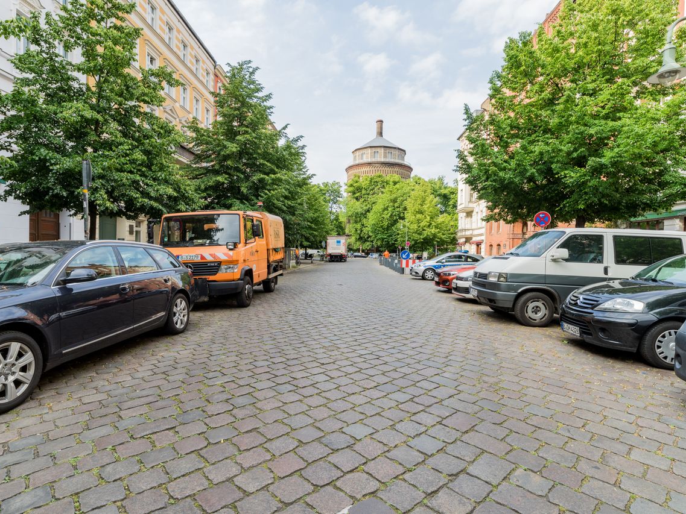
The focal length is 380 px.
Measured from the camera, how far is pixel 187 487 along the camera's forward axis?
7.84ft

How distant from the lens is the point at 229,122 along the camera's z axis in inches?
717

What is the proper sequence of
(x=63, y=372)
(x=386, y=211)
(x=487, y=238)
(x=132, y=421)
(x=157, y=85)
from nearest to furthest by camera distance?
(x=132, y=421) → (x=63, y=372) → (x=157, y=85) → (x=487, y=238) → (x=386, y=211)

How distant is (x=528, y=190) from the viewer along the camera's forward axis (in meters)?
13.4

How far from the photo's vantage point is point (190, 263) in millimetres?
8982

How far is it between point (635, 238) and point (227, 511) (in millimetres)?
8560

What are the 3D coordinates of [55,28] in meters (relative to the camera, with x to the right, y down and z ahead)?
(-7.27, -5.80, 9.71)

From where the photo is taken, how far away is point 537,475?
8.40 feet

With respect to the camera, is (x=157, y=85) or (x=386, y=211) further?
(x=386, y=211)

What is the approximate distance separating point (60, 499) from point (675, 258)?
796 centimetres

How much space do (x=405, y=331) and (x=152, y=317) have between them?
429cm

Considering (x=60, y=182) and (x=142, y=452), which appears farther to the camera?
(x=60, y=182)

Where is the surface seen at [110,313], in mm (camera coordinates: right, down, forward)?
(-2909, 703, 4815)

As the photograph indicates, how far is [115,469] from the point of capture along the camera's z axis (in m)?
2.58

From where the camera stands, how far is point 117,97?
998 centimetres

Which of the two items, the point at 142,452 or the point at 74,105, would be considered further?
the point at 74,105

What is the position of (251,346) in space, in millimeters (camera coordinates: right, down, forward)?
(-1383, 1365, 5839)

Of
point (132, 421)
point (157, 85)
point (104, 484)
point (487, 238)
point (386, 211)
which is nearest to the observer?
point (104, 484)

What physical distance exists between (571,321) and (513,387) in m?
2.55

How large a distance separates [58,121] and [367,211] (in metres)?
71.3

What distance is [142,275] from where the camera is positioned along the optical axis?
5717 millimetres

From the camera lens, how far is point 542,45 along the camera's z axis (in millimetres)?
13715

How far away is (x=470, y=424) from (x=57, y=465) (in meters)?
3.12
